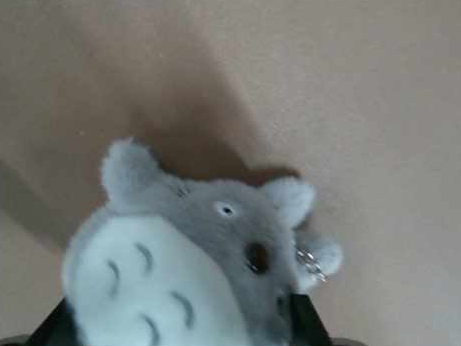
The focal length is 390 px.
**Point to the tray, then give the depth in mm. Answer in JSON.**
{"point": null, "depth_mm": null}

